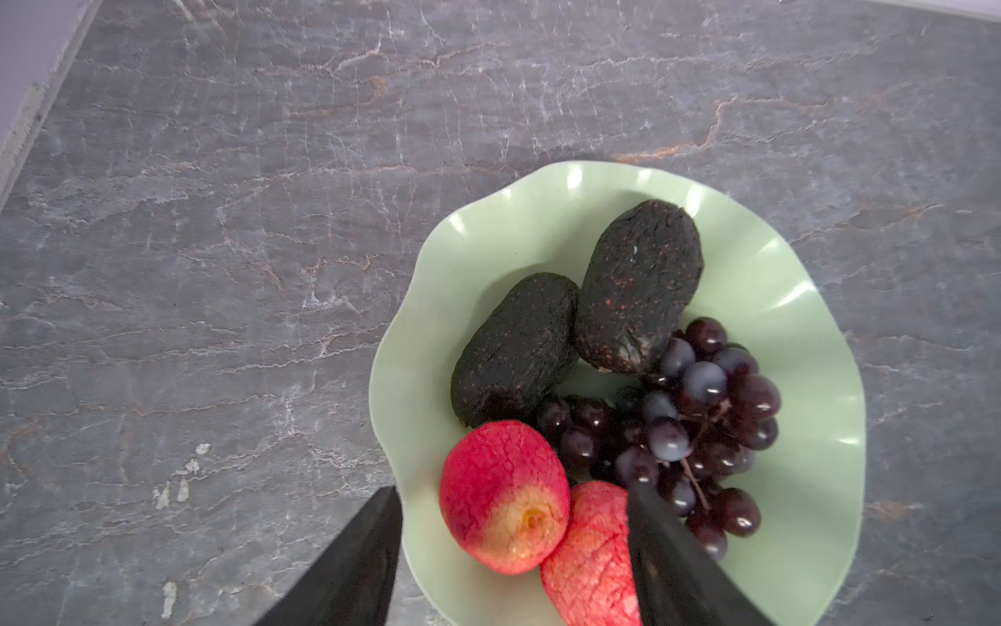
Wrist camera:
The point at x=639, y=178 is 0.063 meters above the table.
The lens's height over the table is 0.224 meters.
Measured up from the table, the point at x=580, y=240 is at 0.033 meters.
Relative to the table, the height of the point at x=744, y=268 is 0.051 meters.
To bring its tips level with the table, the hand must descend 0.120 meters.
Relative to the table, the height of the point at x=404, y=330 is 0.063 meters.
